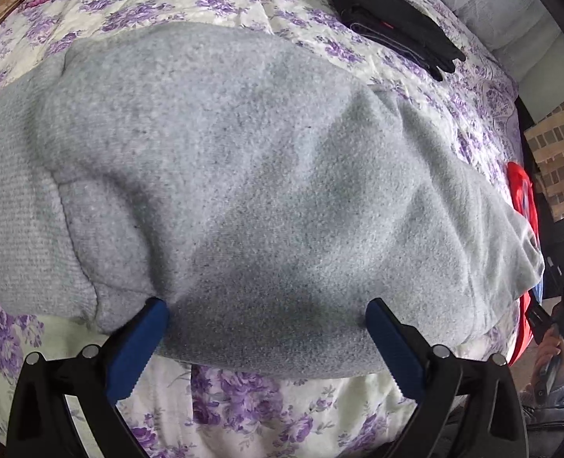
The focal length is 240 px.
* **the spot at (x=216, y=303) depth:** 100 millimeters
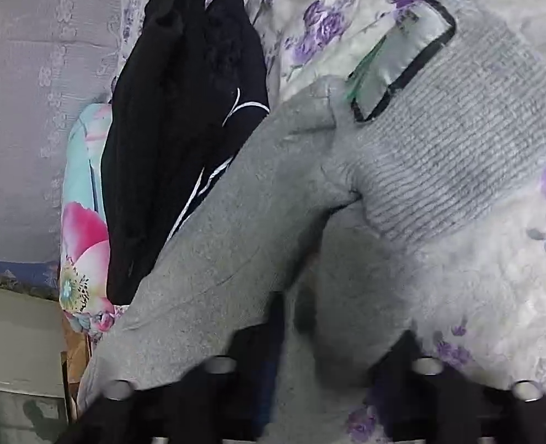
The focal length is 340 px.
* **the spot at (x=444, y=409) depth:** 58 millimeters
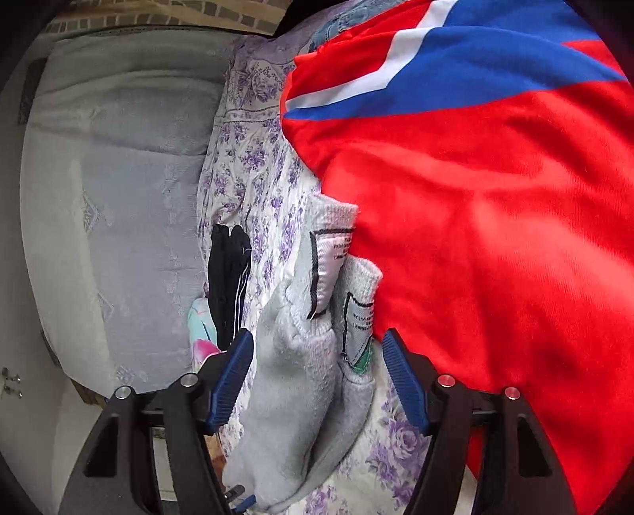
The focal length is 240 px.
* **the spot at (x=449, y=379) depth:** 72 millimeters
